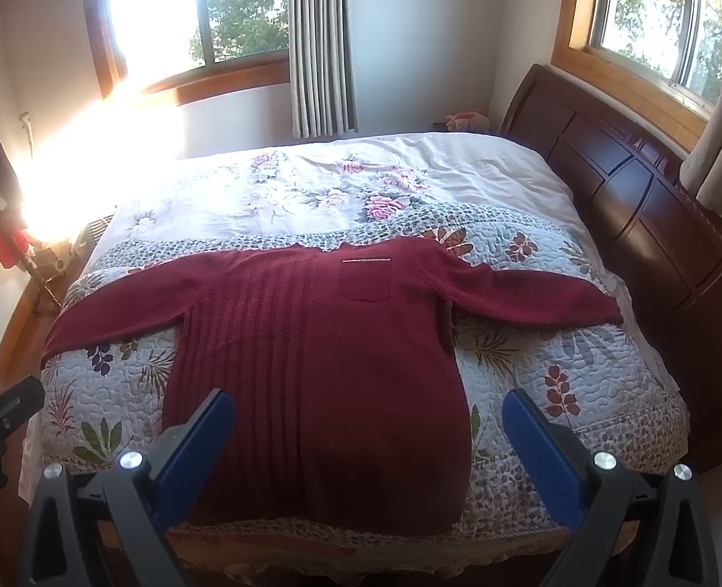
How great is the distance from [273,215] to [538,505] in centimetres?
106.0

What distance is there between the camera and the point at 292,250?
2.119 ft

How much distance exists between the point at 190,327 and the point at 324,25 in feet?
5.63

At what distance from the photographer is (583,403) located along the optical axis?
427 millimetres

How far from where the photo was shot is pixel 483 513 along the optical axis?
0.39 meters

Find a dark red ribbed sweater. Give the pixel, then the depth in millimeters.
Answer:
(324, 379), 427 millimeters

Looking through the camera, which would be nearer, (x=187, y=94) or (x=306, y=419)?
(x=306, y=419)

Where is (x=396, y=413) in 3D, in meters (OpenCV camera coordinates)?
(0.047, 0.160, 0.412)

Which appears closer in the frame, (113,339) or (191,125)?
(113,339)

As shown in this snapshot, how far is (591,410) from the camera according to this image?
41.5cm

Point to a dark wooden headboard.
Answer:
[659,209]

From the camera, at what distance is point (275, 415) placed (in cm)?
39.8

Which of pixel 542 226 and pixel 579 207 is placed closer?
pixel 542 226

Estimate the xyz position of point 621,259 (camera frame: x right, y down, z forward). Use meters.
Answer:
(0.860, -0.121, 0.821)

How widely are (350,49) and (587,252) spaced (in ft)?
5.16

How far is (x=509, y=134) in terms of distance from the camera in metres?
1.42

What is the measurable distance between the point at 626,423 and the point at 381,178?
105.7cm

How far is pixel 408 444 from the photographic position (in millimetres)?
393

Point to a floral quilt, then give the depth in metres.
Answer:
[568,368], 0.474 metres

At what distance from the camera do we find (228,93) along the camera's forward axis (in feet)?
5.40
